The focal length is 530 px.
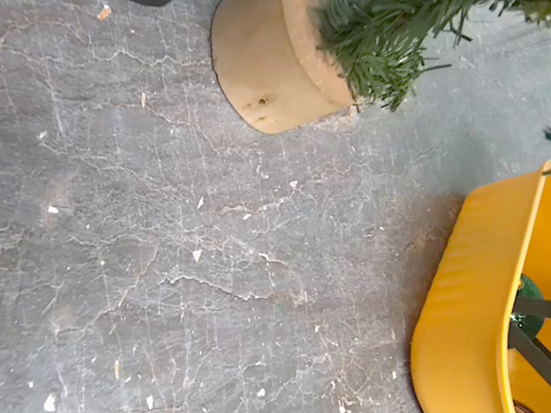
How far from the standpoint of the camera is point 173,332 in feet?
0.76

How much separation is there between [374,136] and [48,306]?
28.3 cm

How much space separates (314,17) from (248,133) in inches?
2.54

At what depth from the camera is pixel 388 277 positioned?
0.39 metres

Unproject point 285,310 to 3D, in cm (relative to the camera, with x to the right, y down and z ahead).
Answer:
(0.3, 5.4, 29.7)

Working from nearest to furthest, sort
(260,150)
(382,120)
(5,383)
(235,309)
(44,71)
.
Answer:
(5,383)
(44,71)
(235,309)
(260,150)
(382,120)

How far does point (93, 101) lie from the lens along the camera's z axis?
0.721 ft

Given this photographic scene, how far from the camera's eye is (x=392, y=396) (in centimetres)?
36.8

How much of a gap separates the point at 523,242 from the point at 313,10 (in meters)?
0.24

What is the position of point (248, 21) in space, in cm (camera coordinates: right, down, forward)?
(-1.6, -8.4, 26.6)

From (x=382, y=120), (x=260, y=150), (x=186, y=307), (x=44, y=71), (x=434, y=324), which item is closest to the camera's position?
(x=44, y=71)

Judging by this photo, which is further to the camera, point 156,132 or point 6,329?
point 156,132

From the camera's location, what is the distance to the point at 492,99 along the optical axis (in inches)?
24.85

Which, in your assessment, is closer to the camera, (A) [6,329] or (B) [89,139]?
(A) [6,329]

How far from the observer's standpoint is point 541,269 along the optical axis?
542 mm

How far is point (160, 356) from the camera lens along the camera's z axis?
0.22 m

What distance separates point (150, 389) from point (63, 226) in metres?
0.07

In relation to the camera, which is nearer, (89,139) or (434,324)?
(89,139)

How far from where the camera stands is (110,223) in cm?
21.6

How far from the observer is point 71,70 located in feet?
0.70

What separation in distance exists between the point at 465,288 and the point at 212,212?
8.65 inches

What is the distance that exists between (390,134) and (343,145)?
0.07 meters

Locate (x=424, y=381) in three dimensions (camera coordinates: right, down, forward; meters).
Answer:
(0.095, 0.111, 0.380)
